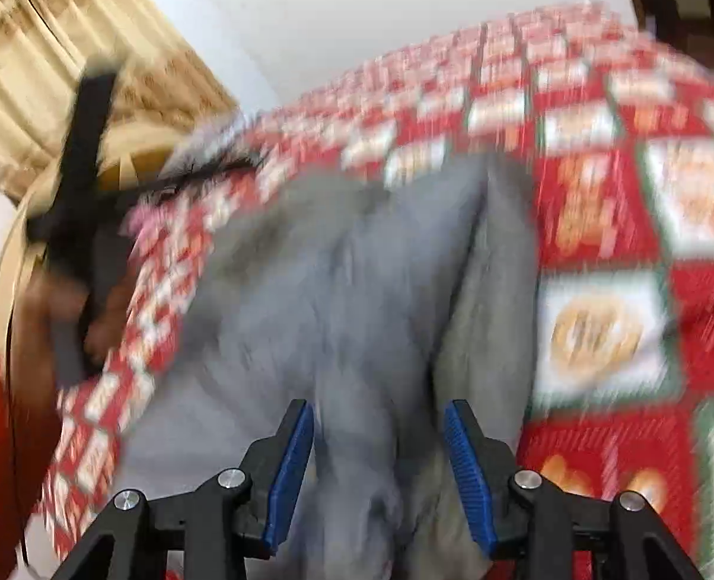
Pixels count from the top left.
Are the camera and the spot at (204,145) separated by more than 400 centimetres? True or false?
False
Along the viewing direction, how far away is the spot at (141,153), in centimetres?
About 150.6 centimetres
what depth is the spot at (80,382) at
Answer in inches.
About 7.1 inches
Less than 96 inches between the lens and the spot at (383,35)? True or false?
True
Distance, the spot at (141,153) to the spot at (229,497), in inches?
About 75.7 inches
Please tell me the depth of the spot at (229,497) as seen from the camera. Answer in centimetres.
About 6.8 centimetres
